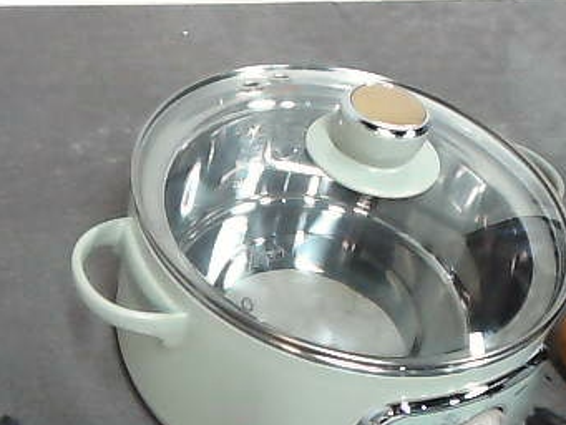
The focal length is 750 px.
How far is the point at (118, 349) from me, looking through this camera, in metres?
approx. 0.468 m
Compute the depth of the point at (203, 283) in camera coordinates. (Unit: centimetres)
approx. 33.6 cm
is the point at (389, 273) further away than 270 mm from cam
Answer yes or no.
yes
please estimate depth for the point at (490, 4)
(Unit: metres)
approx. 0.963 m
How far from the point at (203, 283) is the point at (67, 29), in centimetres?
approx. 48.3 cm
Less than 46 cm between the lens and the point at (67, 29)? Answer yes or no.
no
